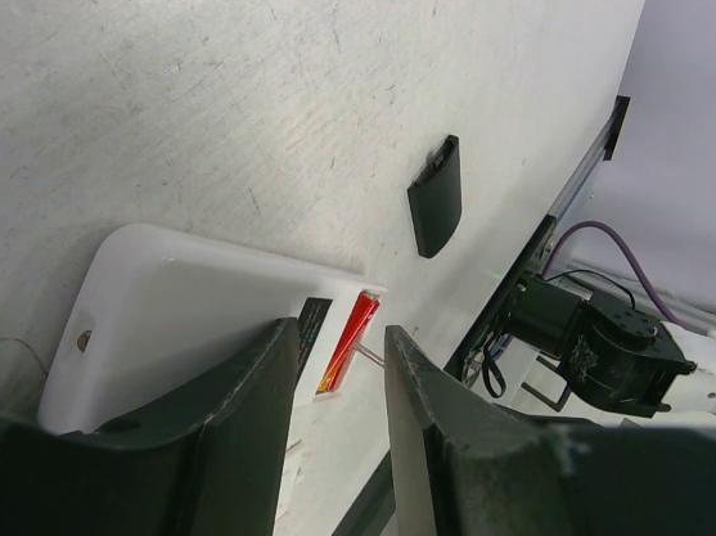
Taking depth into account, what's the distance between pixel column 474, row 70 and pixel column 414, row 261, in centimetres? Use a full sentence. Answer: The straight-line distance between pixel column 474, row 70 and pixel column 414, row 261 is 9.7 cm.
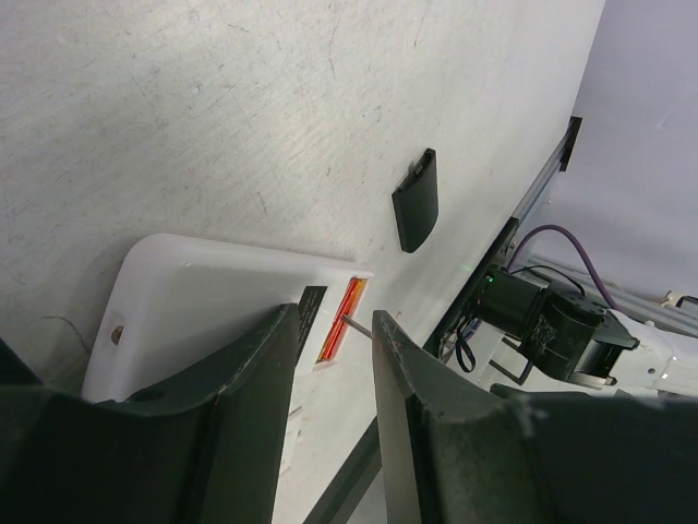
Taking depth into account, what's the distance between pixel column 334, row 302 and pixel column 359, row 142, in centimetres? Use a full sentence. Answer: The straight-line distance between pixel column 334, row 302 and pixel column 359, row 142 is 6.8 cm.
